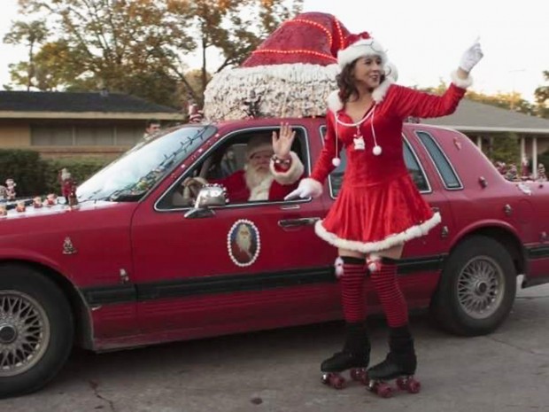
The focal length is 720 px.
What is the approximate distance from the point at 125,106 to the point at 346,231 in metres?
23.1

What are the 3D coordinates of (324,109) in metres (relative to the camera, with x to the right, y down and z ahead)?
(0.37, -0.71, 5.25)

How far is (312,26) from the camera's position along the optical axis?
561cm

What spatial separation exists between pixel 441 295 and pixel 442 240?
43 cm

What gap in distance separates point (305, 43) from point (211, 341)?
239 centimetres

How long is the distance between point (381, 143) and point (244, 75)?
1.51m

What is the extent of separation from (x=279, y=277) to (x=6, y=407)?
179 centimetres

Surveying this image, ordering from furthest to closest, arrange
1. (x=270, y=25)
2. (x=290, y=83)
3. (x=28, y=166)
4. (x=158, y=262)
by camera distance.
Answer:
(x=270, y=25) → (x=28, y=166) → (x=290, y=83) → (x=158, y=262)

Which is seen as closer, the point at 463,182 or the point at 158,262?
the point at 158,262

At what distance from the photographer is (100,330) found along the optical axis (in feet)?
13.9

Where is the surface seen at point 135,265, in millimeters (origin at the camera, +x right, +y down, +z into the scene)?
(-831, 354, 4277)

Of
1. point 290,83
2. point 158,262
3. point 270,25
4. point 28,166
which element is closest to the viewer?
point 158,262

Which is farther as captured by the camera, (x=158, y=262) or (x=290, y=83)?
(x=290, y=83)

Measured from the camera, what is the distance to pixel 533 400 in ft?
13.6

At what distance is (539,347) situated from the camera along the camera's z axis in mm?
5281

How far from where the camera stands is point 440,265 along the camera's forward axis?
207 inches

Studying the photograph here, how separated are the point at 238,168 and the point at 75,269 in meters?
1.48

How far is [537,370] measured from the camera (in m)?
4.71

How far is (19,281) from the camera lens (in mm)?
4043

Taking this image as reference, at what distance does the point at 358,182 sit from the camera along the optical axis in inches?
168

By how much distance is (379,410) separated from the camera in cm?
401

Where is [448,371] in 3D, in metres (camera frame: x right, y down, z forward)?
(1.14, 1.08, 4.70)

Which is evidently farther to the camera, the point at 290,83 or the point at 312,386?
the point at 290,83
